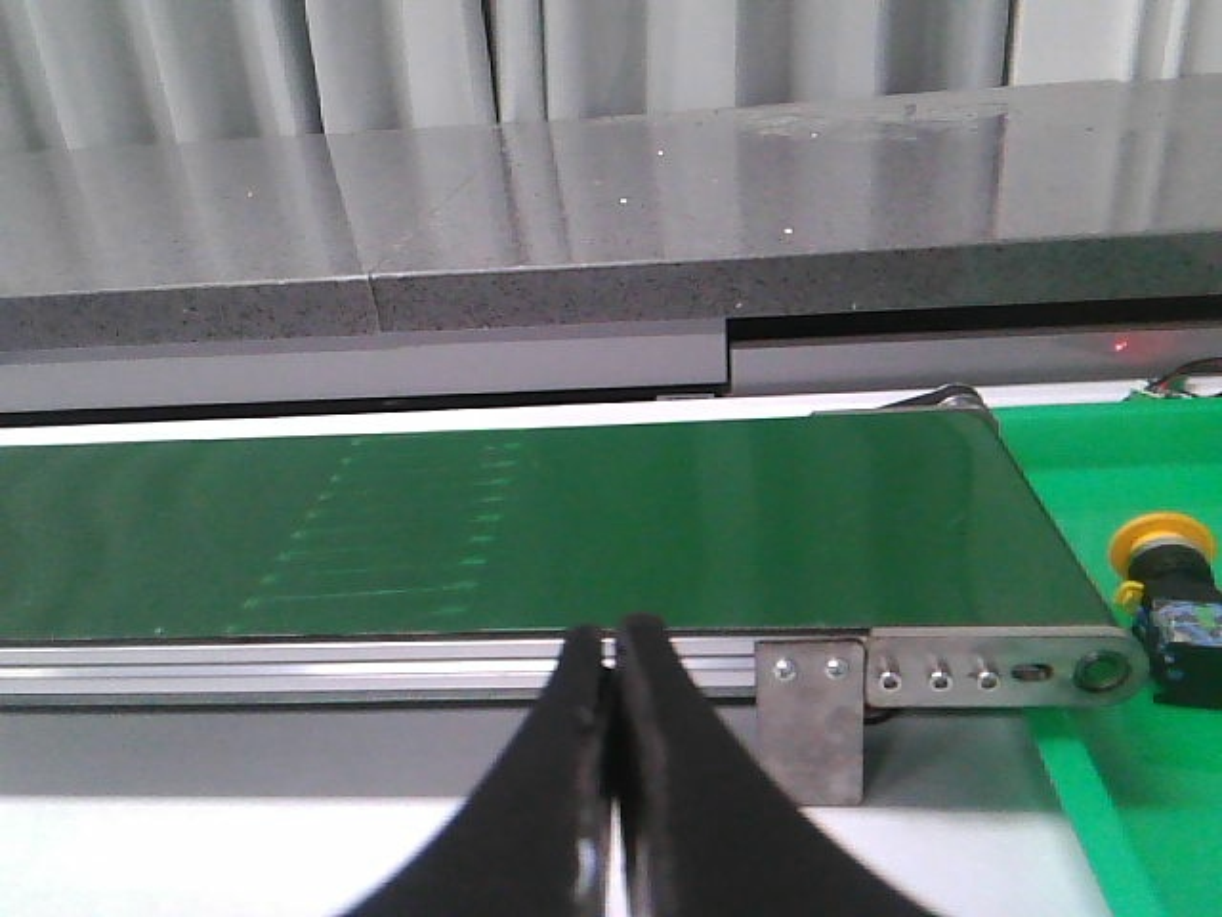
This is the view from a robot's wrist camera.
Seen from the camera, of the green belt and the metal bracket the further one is the green belt.
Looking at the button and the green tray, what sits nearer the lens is the green tray.
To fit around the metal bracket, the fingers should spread 1.3 inches.
